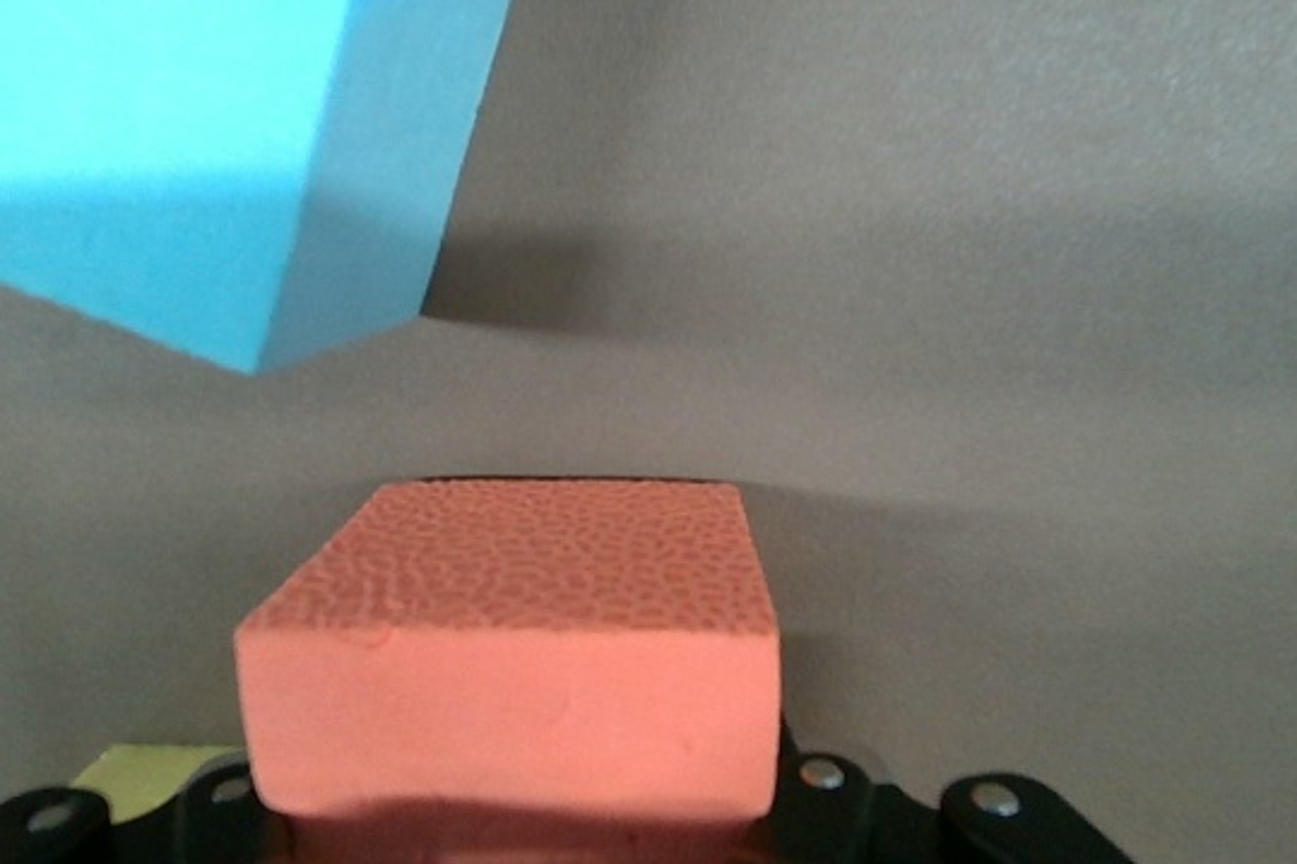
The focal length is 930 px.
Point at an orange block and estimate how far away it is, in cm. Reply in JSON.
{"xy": [530, 646], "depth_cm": 9.9}
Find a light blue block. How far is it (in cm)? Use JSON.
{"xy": [176, 8], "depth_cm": 9.5}
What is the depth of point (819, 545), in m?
0.159
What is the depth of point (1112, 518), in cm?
15.3
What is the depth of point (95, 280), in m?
0.100
